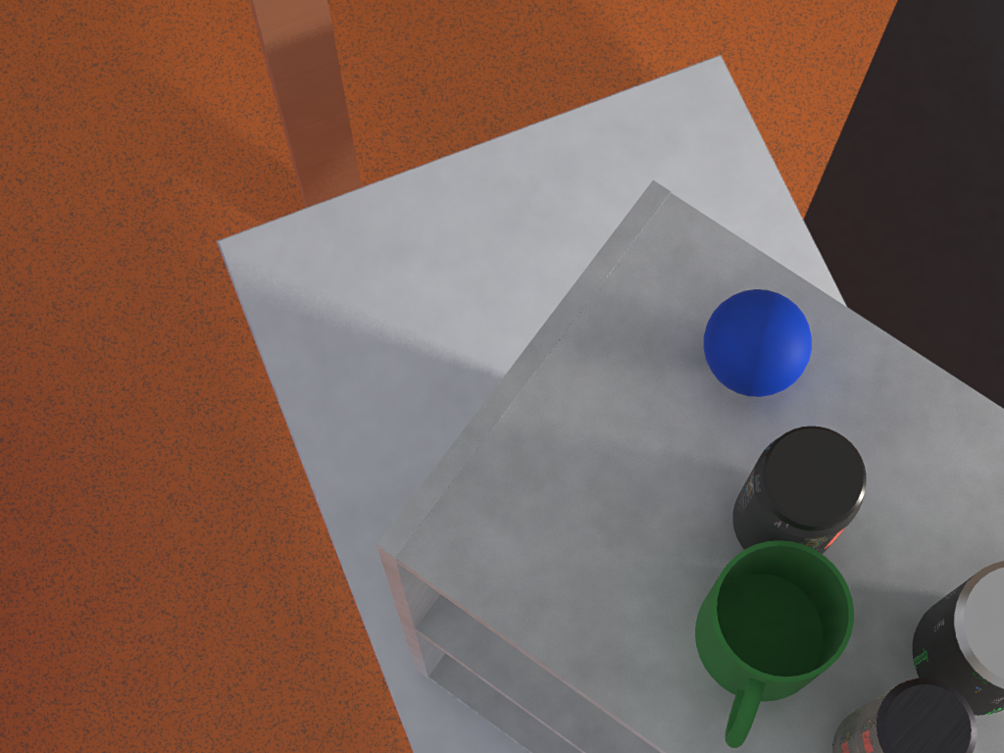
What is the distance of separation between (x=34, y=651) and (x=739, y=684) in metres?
1.650

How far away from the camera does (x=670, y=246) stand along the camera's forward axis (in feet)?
3.697

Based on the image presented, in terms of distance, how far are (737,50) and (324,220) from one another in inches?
47.43

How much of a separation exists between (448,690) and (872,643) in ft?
1.946

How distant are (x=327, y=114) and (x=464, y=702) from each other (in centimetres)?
91.9

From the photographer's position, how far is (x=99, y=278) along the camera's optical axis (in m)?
2.602

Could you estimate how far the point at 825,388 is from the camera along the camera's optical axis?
1.097 meters

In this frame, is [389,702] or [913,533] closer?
[913,533]

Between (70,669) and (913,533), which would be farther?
(70,669)

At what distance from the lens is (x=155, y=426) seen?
2530 mm

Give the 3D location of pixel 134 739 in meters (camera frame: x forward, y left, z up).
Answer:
(2.390, 0.513, -0.508)

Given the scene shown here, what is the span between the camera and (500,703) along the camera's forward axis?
5.098 ft

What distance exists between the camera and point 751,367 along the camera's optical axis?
3.417 feet

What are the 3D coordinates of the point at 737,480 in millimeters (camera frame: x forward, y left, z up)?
(1078, -149, -66)

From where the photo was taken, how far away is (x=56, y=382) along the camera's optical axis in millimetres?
2551

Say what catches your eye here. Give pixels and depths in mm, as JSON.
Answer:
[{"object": "ball", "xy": [757, 342], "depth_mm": 1037}, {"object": "jar", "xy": [801, 490], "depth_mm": 956}]

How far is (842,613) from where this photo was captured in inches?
38.71

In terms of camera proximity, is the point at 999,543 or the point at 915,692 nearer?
the point at 915,692
